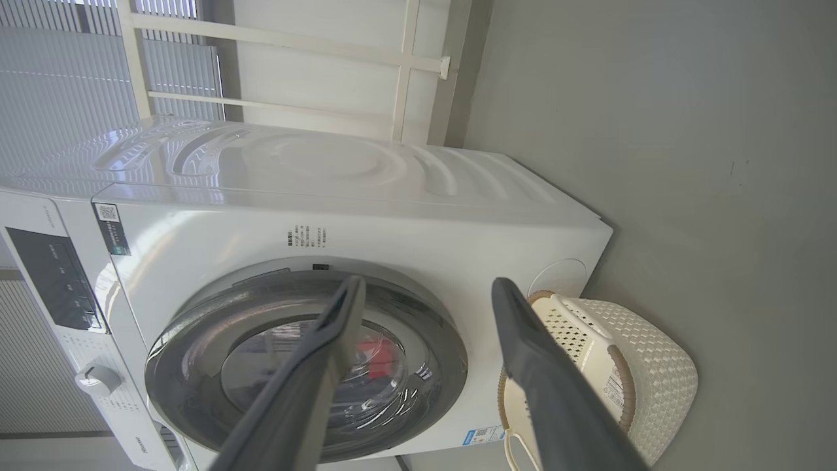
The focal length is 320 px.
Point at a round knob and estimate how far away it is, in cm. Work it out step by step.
Location: (95, 379)
Opposite edges: (85, 367), (111, 393)
Size in the image = sqrt((111 - 85)**2 + (393 - 367)**2) = 37 px
Real size ~ 5.3 cm
Distance from the camera = focal length * real size / size in the image = 320 * 5.3 / 37 = 45.8 cm
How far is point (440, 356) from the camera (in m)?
0.464
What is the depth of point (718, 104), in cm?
34.1
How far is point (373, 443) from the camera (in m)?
0.571
